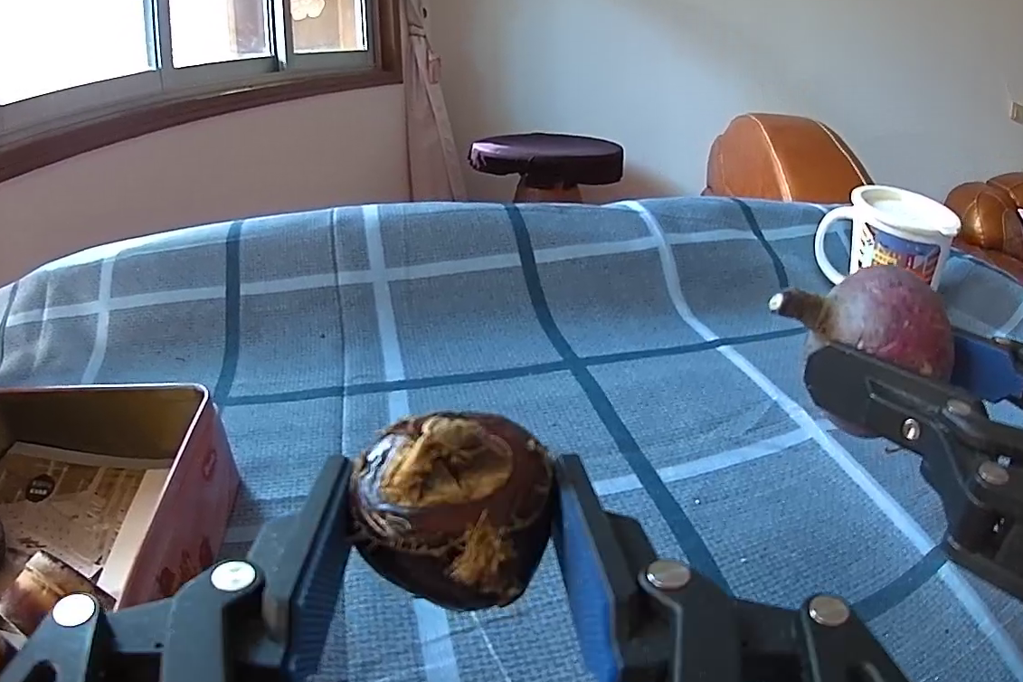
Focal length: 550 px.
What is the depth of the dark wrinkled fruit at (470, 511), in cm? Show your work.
True span: about 3.9 cm
Opposite edges: (351, 498), (551, 520)
Apparent span = sqrt((551 - 351)^2 + (520 - 498)^2) = 201 px
Depth = focal length * true span / apparent span = 550 * 3.9 / 201 = 10.7 cm
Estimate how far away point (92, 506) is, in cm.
21.3
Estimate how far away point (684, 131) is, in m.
2.206
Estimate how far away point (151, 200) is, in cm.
119.3
